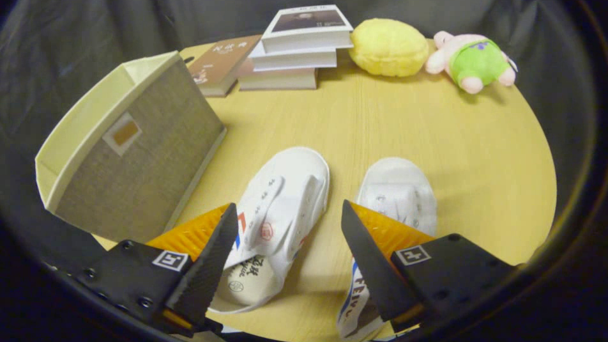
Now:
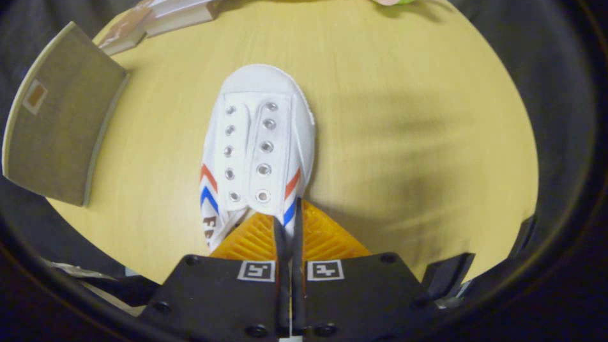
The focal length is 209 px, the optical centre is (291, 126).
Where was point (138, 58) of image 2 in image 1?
[233, 112]
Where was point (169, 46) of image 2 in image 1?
[271, 107]
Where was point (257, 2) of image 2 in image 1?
[355, 76]
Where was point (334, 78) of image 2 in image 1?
[440, 167]
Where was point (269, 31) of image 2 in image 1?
[378, 113]
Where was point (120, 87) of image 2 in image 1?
[216, 142]
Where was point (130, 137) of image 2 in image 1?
[230, 199]
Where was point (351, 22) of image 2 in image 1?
[444, 109]
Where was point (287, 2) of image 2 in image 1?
[386, 81]
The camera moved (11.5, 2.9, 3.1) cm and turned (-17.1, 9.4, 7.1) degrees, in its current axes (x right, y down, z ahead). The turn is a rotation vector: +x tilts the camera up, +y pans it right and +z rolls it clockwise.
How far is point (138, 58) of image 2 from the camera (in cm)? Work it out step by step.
In image 1: (233, 112)
Lens distortion: too large to triangulate
Depth ≈ 31.5 cm
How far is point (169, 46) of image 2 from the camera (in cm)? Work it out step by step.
In image 1: (271, 107)
Lens distortion: too large to triangulate
Depth ≈ 31.1 cm
